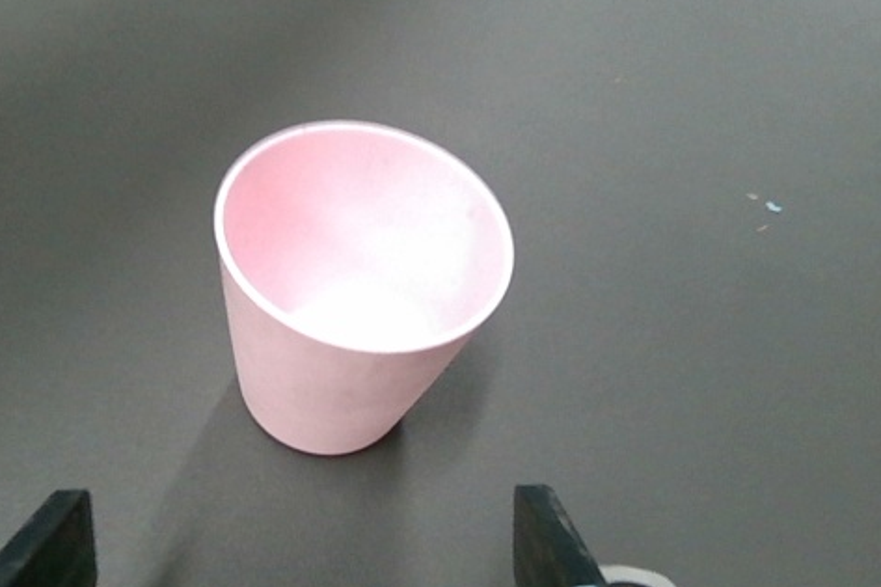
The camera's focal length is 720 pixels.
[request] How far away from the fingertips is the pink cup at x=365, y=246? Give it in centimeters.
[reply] About 9.7 cm.
